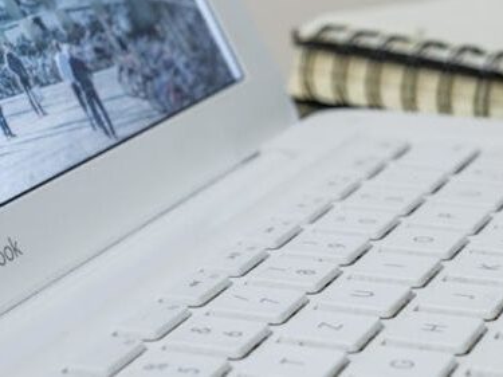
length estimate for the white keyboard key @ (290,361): 15 mm
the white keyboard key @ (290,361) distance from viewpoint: 283 mm
